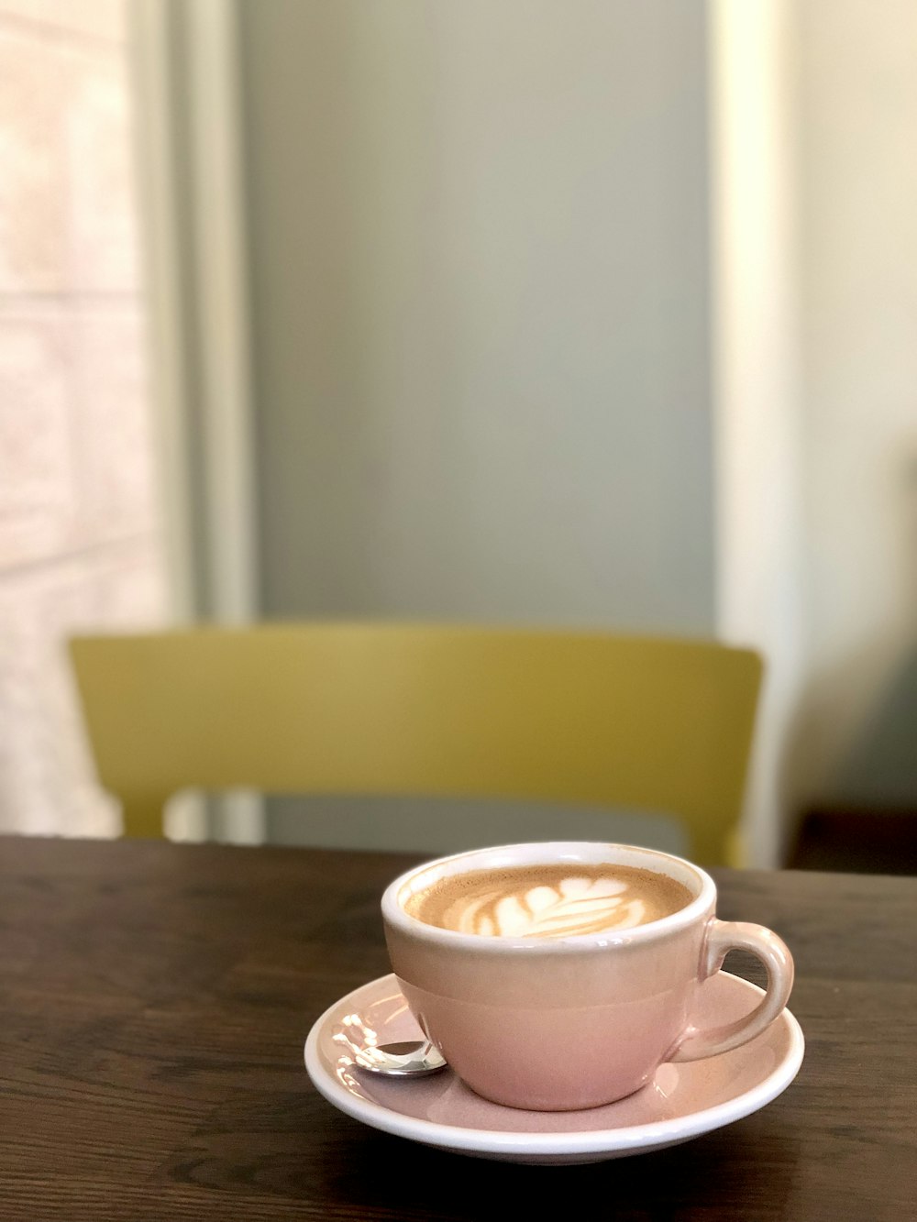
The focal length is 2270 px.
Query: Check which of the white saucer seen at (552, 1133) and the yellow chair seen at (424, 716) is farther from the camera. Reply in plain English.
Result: The yellow chair is the farther one.
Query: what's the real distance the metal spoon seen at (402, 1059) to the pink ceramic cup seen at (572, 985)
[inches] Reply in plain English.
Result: Estimated: 2.9 inches.
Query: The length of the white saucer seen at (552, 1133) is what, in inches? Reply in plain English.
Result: About 5.6 inches.
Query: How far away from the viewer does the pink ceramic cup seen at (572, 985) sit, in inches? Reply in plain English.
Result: I'd say 26.2 inches.
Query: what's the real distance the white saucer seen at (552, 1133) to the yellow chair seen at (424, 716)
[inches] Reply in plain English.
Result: About 28.5 inches.
